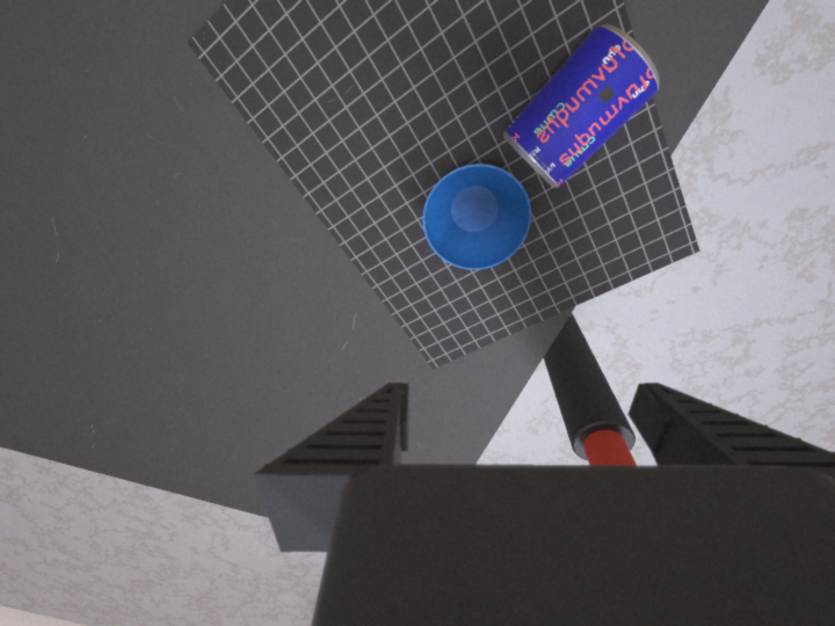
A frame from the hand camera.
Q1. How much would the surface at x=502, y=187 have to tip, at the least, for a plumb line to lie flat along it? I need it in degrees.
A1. 39

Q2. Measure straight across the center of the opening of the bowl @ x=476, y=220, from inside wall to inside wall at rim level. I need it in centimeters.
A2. 10

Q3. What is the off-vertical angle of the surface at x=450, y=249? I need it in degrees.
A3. 30

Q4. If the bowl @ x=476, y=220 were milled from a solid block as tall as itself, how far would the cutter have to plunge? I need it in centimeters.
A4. 4

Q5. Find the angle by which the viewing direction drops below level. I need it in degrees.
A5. 59

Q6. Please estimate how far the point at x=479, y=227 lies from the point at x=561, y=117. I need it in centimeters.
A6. 14

